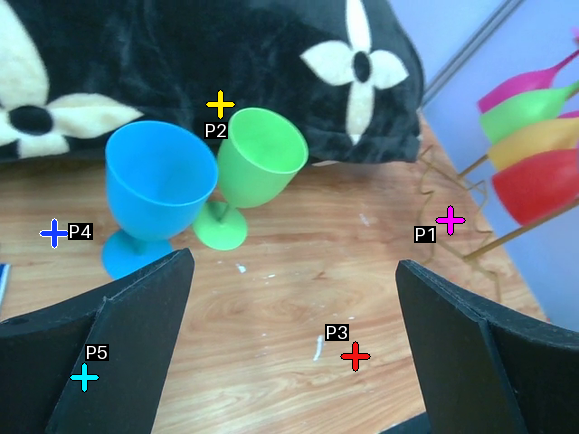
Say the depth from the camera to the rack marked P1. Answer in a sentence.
The rack marked P1 has a depth from the camera of 73.6 cm.

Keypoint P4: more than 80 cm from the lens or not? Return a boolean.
false

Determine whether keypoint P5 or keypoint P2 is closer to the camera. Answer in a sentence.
Depth-wise, of keypoint P5 and keypoint P2, the nearer is keypoint P5.

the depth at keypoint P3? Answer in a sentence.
The distance between the camera and keypoint P3 comes out to 45.4 cm.

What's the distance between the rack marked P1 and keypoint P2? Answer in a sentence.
Going straight from the rack marked P1 to keypoint P2 covers 55.2 cm.

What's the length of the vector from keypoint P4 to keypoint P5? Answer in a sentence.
The Euclidean distance from keypoint P4 to keypoint P5 measures 35.7 cm.

